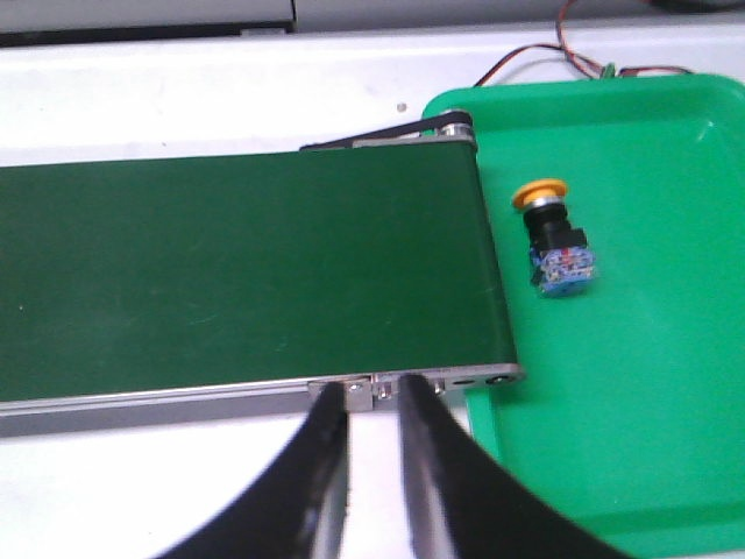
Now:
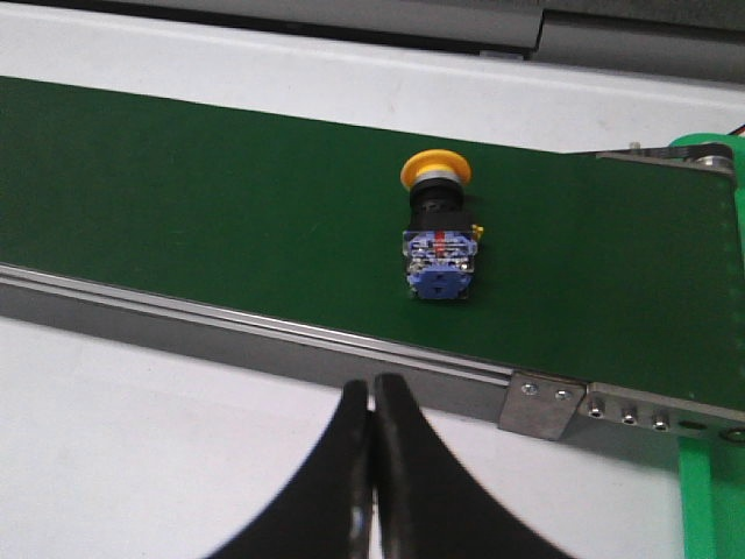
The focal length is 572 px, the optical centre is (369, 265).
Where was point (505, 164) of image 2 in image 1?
[270, 173]
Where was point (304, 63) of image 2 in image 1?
[53, 78]
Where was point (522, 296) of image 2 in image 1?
[305, 307]
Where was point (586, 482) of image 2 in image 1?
hidden
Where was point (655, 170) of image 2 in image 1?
[406, 149]
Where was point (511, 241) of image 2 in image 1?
[288, 253]
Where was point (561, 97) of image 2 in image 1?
[328, 68]
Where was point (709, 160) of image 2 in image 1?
[451, 129]
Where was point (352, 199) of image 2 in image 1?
[123, 246]
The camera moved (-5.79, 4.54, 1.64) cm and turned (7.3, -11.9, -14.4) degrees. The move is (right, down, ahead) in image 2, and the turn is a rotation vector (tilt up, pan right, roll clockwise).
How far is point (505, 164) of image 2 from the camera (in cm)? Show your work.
In image 1: (270, 173)
Lens distortion: small
Corrected for the turn = (270, 173) rotated by (-7.3, 11.9, 14.4) degrees = (405, 240)
Shift in x = 405 - 505 = -100 px
Pixels from centre = 405 - 369 = 36 px
Depth = (focal length * move right - pixels from centre * move ahead) / shift = (572 * (-5.79) - 36 * 1.64) / (-100) = (-3311.88 - 59.04) / (-100) = -3370.92 / (-100) = 33.7 cm
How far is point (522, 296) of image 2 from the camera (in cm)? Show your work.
In image 1: (305, 307)
Lens distortion: small
Corrected for the turn = (305, 307) rotated by (-7.3, 11.9, 14.4) degrees = (405, 378)
Shift in x = 405 - 522 = -117 px
Pixels from centre = 405 - 369 = 36 px
Depth = (focal length * move right - pixels from centre * move ahead) / shift = (572 * (-5.79) - 36 * 1.64) / (-117) = (-3311.88 - 59.04) / (-117) = -3370.92 / (-117) = 28.8 cm
